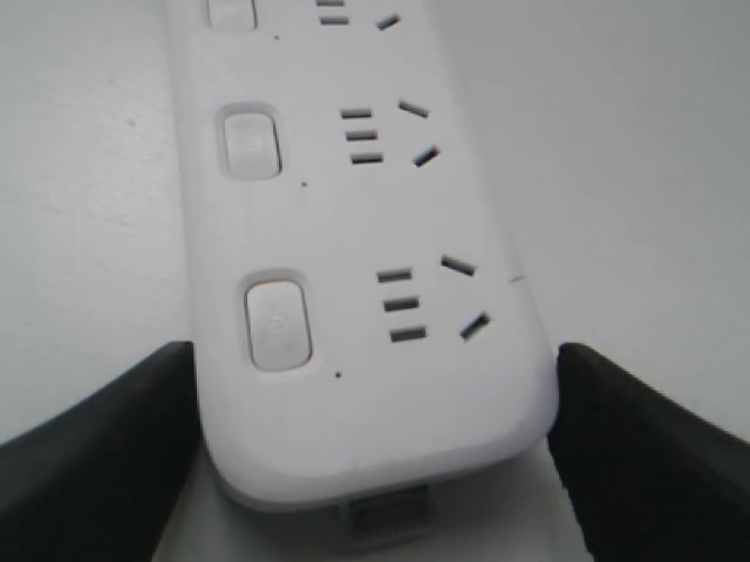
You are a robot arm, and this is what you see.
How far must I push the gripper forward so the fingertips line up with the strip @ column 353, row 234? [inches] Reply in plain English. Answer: The gripper's remaining advance to be level with the strip @ column 353, row 234 is 0.5 inches.
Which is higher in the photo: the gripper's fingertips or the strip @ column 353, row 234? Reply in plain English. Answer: The strip @ column 353, row 234 is higher in the photo.
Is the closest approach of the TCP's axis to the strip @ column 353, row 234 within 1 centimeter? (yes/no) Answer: No.
